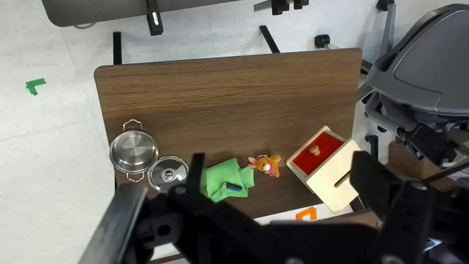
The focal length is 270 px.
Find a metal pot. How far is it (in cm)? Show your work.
Position in the image: (132, 147)
Opposite edges: (116, 137), (153, 164)
Span in the image = √((153 - 116)² + (164 - 137)²) = 46 px
Actual span ≈ 10.0 cm
Distance from the camera = focal length × actual span / span in the image = 270 × 10.0 / 46 = 58.7 cm
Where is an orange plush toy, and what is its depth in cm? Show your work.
Position in the image: (266, 163)
Opposite edges: (250, 163), (278, 166)
Span in the image = √((278 - 250)² + (166 - 163)²) = 28 px
Actual span ≈ 7.1 cm
Distance from the camera = focal length × actual span / span in the image = 270 × 7.1 / 28 = 68.5 cm
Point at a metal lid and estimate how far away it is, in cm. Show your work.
Position in the image: (168, 171)
Opposite edges: (149, 180), (185, 162)
Span in the image = √((185 - 149)² + (180 - 162)²) = 40 px
Actual span ≈ 9.6 cm
Distance from the camera = focal length × actual span / span in the image = 270 × 9.6 / 40 = 64.8 cm
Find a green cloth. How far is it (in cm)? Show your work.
Position in the image: (225, 172)
Opposite edges: (223, 161), (229, 196)
Span in the image = √((229 - 223)² + (196 - 161)²) = 36 px
Actual span ≈ 8.9 cm
Distance from the camera = focal length × actual span / span in the image = 270 × 8.9 / 36 = 66.8 cm
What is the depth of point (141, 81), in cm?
56.4
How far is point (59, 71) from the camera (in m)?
1.14
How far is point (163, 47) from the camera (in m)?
1.22
